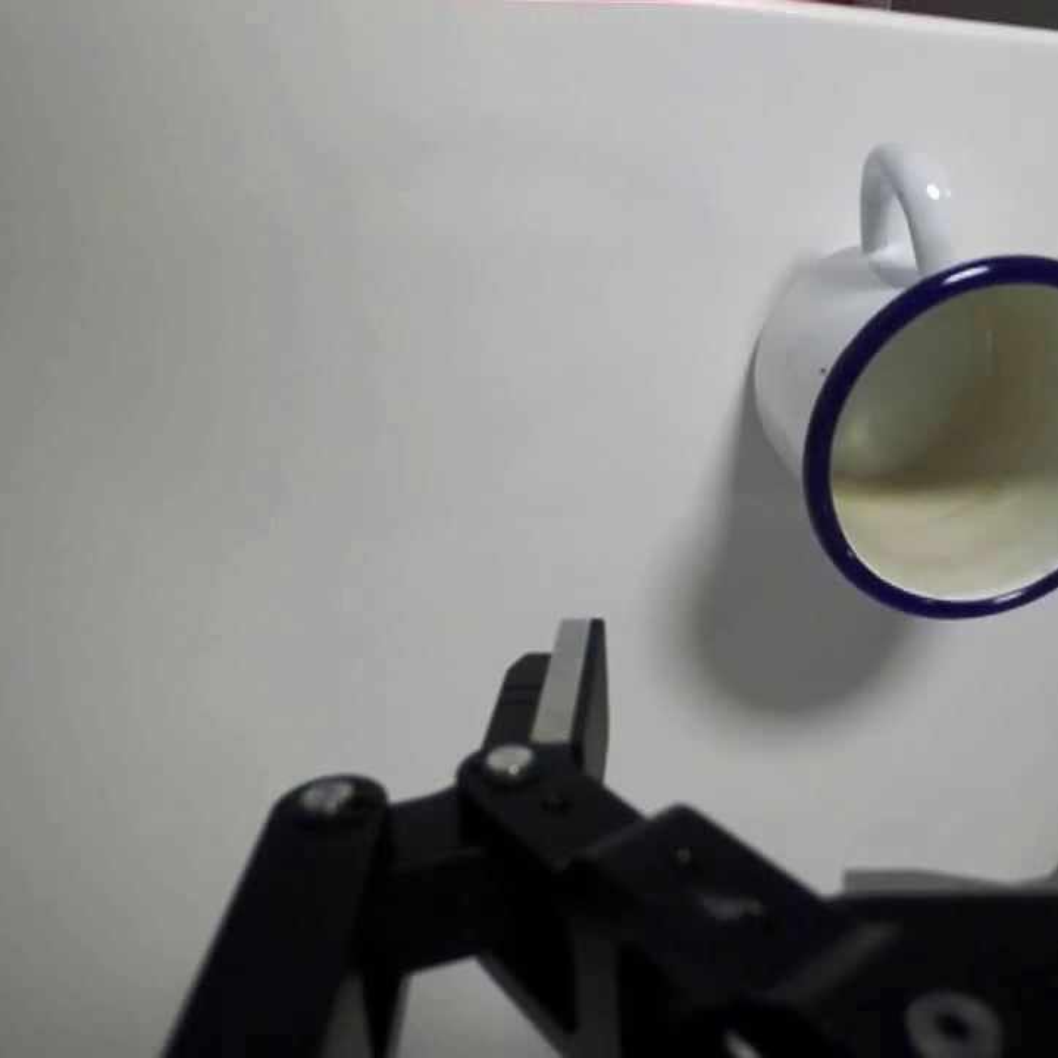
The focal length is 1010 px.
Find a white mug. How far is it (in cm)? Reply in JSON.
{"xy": [957, 376], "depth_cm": 30.9}
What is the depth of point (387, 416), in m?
0.294
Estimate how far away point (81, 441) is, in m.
0.282
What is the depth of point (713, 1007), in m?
0.076
